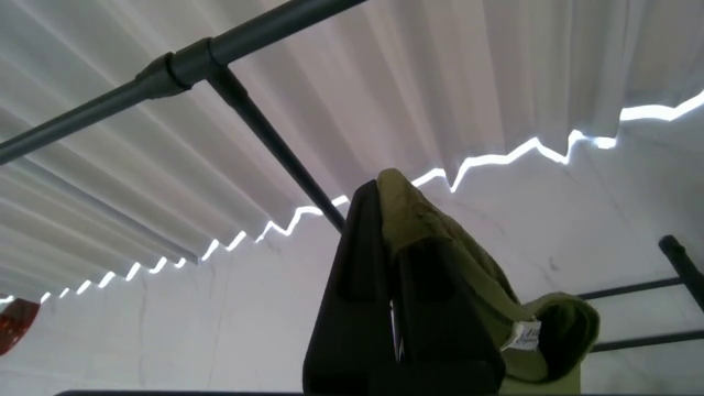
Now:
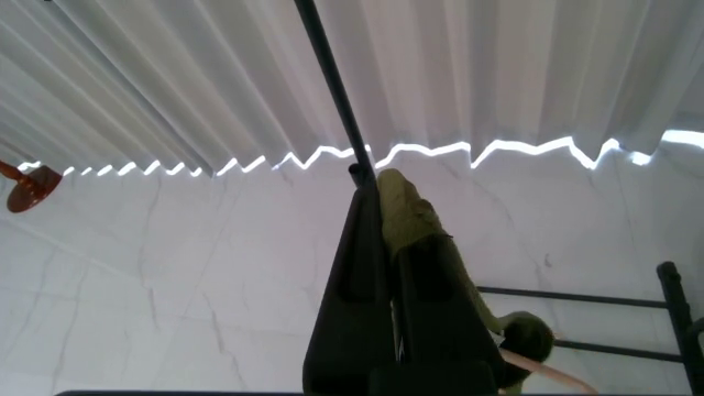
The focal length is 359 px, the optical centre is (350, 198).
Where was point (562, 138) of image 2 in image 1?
[528, 140]
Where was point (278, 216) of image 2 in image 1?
[275, 288]
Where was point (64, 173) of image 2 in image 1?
[41, 300]
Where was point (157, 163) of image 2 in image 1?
[138, 265]
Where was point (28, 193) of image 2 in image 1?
[6, 332]
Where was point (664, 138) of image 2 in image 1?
[622, 117]
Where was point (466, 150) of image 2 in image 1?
[442, 175]
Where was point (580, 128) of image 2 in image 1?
[542, 127]
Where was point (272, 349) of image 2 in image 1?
out of view
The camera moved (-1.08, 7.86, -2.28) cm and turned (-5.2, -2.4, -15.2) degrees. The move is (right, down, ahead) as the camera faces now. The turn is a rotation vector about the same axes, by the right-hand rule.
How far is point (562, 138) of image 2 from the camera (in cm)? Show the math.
Same point in image 1: (528, 140)
Lens distortion: small
Corrected for the turn = (528, 140) rotated by (5.2, 2.4, 15.2) degrees = (563, 158)
Disparity in y = 158 − 138 = 20 px
Pixels from centre = 158 − 198 = -40 px
Depth = (focal length × move down − pixels from centre × move ahead) ÷ disparity = (359 × 7.86 − (-40) × (-2.28)) ÷ 20 = (2821.74 − 91.2) ÷ 20 = 2730.54 ÷ 20 = 136.5 cm
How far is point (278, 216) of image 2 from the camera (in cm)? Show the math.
Same point in image 1: (275, 288)
Lens distortion: small
Corrected for the turn = (275, 288) rotated by (5.2, 2.4, 15.2) degrees = (275, 234)
Disparity in y = 234 − 216 = 18 px
Pixels from centre = 234 − 198 = 36 px
Depth = (focal length × move down − pixels from centre × move ahead) ÷ disparity = (359 × 7.86 − 36 × (-2.28)) ÷ 18 = (2821.74 − (-82.08)) ÷ 18 = 2903.82 ÷ 18 = 161.3 cm
